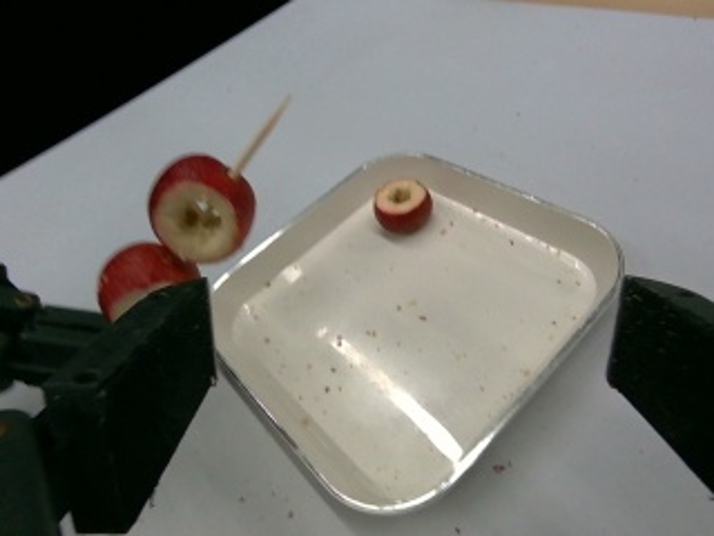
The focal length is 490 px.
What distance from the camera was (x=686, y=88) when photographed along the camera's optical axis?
26.9 cm

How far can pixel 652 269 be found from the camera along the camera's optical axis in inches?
7.95

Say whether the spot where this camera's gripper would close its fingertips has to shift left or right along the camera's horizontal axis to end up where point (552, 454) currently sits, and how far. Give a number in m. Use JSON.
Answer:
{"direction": "right", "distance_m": 0.056}

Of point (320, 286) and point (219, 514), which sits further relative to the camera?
point (320, 286)

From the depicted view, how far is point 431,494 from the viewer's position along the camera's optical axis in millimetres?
151

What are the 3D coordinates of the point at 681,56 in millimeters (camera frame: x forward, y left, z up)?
(289, -198, 129)

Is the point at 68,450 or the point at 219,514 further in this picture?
the point at 219,514

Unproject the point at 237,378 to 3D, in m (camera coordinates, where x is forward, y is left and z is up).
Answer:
(0.210, 0.051, -0.048)

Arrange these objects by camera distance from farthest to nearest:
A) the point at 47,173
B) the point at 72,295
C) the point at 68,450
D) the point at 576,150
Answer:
the point at 47,173
the point at 72,295
the point at 576,150
the point at 68,450

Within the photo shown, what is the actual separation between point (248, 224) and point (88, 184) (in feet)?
1.058

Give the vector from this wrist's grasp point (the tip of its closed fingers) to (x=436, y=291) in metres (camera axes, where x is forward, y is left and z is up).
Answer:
(0.109, -0.025, -0.004)

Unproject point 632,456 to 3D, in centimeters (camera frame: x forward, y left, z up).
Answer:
(15.8, -9.2, -6.3)

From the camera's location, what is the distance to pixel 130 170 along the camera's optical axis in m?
0.394

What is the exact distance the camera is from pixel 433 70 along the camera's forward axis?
36.2cm

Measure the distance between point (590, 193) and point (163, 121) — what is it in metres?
0.365

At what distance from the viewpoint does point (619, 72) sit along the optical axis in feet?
0.971

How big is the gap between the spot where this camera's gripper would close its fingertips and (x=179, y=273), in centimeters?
7.8

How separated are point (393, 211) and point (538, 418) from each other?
4.55 inches

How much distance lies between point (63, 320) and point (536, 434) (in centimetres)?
17.3

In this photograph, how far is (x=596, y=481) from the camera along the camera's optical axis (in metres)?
0.157

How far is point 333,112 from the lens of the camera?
0.363m

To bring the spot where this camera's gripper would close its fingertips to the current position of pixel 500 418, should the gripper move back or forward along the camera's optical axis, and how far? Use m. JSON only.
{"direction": "forward", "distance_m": 0.051}

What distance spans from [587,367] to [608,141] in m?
0.140

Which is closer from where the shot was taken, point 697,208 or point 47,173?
point 697,208

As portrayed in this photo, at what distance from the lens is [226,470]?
19.7 centimetres

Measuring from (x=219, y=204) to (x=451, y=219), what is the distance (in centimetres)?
14.2

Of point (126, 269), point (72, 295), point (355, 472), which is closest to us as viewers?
point (126, 269)
